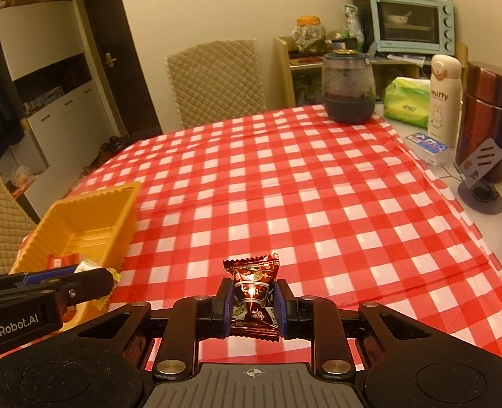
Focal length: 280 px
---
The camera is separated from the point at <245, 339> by 26.0 cm.
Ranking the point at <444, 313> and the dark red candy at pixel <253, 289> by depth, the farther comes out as the point at <444, 313>.
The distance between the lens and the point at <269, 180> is 47.5 cm.
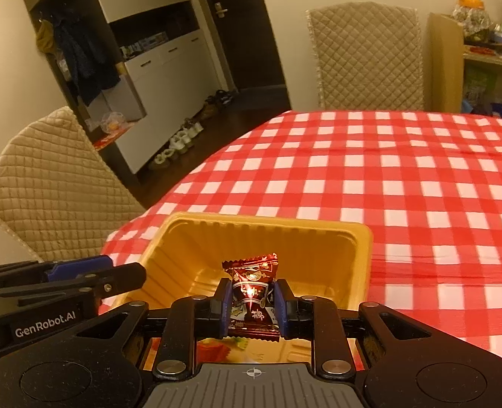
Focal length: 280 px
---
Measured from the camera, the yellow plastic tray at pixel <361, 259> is 20.5 cm away.
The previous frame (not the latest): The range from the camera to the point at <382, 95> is 133.4 cm.
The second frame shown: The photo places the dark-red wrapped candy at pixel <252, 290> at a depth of 13.4 cm.
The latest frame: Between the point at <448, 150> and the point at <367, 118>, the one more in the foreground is the point at <448, 150>.
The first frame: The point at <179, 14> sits 120.1 cm from the camera.
